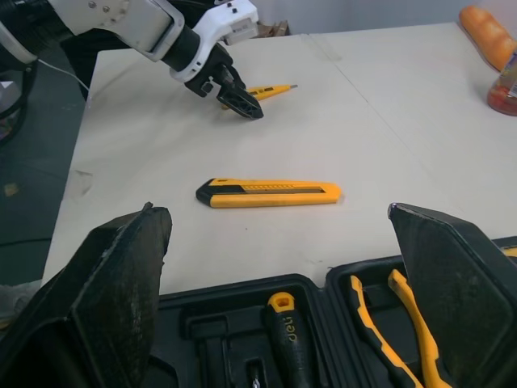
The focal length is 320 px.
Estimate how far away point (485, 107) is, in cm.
44.1
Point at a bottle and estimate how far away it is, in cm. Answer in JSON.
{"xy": [503, 92], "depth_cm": 41.7}
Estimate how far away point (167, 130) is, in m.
0.396
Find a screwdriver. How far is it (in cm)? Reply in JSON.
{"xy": [287, 331], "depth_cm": 20.6}
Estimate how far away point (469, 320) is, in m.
0.064
